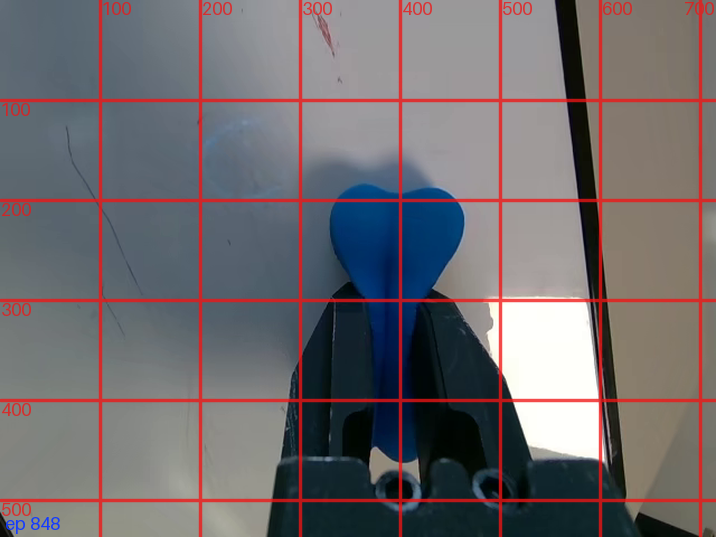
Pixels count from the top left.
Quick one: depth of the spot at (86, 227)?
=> 11.3 cm
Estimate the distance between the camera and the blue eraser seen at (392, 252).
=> 10.9 cm
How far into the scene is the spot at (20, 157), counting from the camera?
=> 10.5 cm
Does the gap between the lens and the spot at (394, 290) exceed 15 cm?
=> No
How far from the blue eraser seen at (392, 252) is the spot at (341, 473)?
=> 5.8 cm
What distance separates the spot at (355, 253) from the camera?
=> 10.8 cm
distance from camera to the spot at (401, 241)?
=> 10.9 cm
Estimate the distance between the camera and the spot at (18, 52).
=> 9.9 cm
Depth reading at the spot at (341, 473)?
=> 6.2 cm
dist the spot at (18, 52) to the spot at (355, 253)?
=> 9.0 cm
